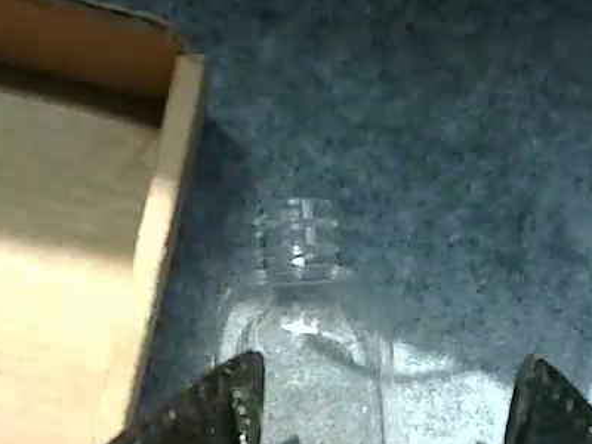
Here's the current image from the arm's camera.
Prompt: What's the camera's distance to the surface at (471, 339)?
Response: 0.176m

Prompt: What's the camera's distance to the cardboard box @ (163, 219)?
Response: 0.131m

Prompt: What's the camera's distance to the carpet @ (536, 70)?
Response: 0.186m

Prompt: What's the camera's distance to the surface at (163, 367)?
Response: 0.170m

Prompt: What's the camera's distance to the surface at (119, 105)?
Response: 0.174m

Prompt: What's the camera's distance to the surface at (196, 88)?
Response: 0.134m

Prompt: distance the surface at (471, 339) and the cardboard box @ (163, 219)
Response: 0.092m

